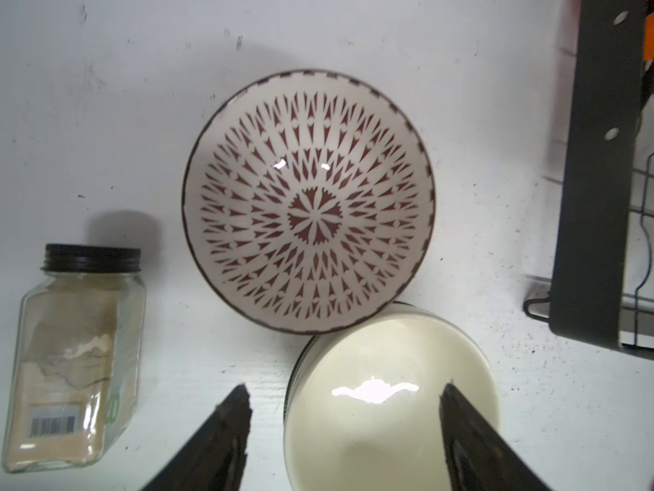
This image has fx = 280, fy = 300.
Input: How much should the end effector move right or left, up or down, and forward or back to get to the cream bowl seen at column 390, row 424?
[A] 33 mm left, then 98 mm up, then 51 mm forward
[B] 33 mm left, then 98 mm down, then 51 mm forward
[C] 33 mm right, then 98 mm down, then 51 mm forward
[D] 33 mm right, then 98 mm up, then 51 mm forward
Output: C
